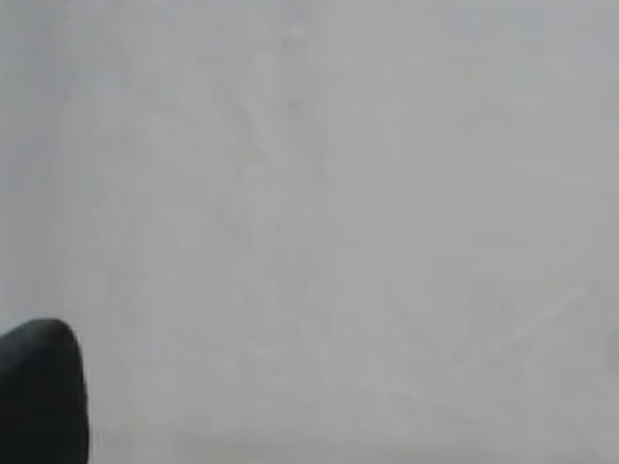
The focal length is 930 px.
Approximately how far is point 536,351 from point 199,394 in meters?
0.260

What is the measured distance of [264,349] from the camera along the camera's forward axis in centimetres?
73.2

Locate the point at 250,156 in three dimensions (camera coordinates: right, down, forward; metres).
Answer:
(-0.045, -0.059, 0.731)

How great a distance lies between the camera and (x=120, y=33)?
0.771 m

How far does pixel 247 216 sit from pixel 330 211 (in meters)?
0.067

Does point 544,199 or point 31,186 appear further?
point 31,186

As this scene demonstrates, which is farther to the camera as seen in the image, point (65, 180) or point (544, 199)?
point (65, 180)

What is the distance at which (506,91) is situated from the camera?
0.677 metres

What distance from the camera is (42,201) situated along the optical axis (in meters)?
0.787

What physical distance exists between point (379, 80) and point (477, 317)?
19.2 centimetres

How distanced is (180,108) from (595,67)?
32.6 cm

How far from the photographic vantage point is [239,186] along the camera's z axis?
29.09 inches

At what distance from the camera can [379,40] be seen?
698 millimetres

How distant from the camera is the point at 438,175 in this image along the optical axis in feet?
2.270

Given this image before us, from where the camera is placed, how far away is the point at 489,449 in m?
0.691

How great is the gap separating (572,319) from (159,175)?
1.114ft

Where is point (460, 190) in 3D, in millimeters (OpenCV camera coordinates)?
(113, -31, 689)

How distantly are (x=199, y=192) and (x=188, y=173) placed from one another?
0.059 feet

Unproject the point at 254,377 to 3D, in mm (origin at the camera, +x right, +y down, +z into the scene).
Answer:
(-40, 110, 735)

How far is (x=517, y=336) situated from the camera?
686mm
